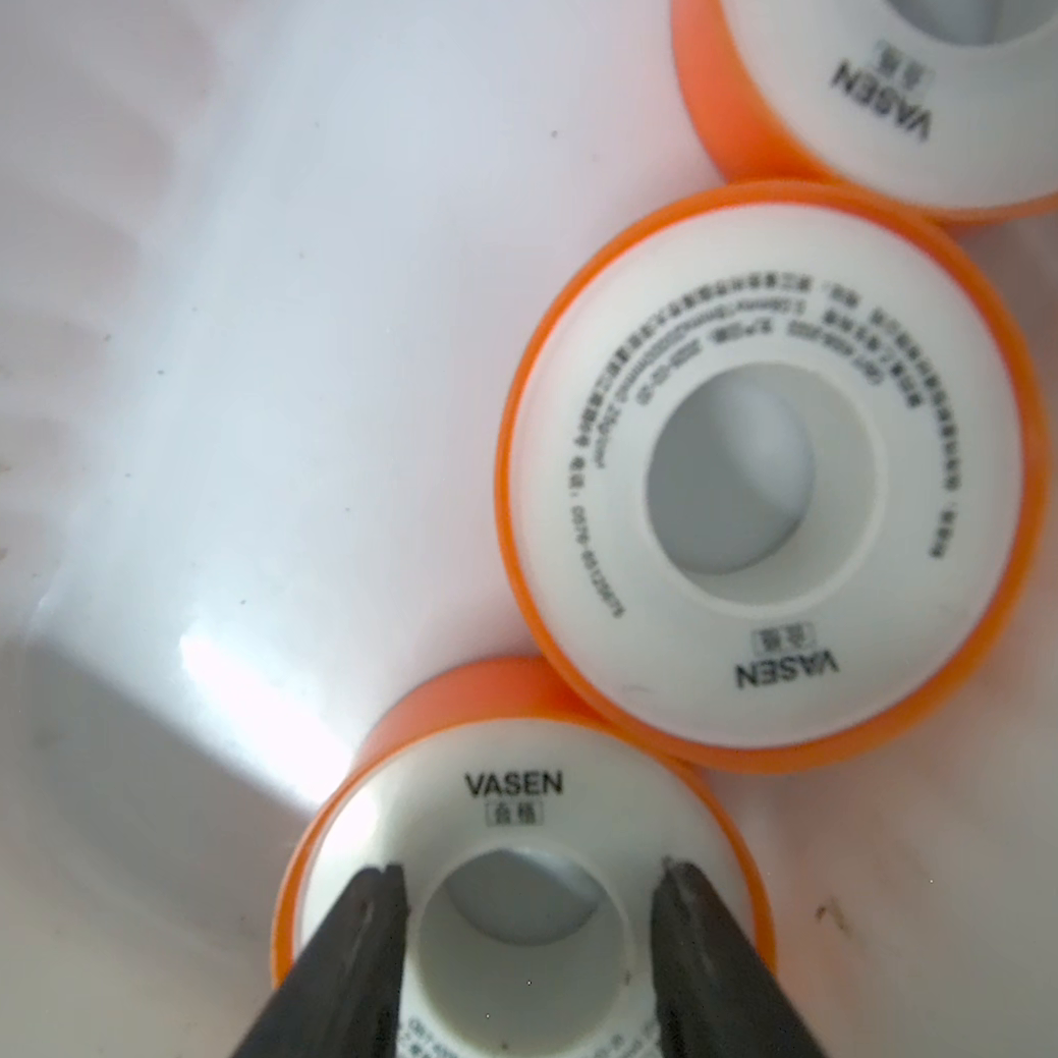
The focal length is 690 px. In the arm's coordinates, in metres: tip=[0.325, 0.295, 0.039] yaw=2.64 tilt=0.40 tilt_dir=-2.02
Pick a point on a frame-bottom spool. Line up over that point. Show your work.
Frame-bottom spool: at (521, 747)
Where the gripper would land: (533, 804)
Gap right in the picture ≈ -0.002 m
Gap up in the picture ≈ 0.020 m
Picture right, in the arm's axes = (cos(yaw), sin(yaw)) = (cos(2.64), sin(2.64)) = (-0.877, 0.481)
Picture up, in the arm's axes = (-sin(yaw), cos(yaw)) = (-0.481, -0.877)
Move = gap right * picture right + gap up * picture up = -0.002 * (-0.877, 0.481) + 0.020 * (-0.481, -0.877) = (-0.008, -0.019) m
New position = tip + move = (0.325, 0.295) + (-0.008, -0.019) = (0.317, 0.276) m
Distance to move = sqrt((-0.008)^2 + (-0.019)^2) = 0.021 m
Lined up before moving (within 0.02 m)? 0.021 >= 0.02, so no
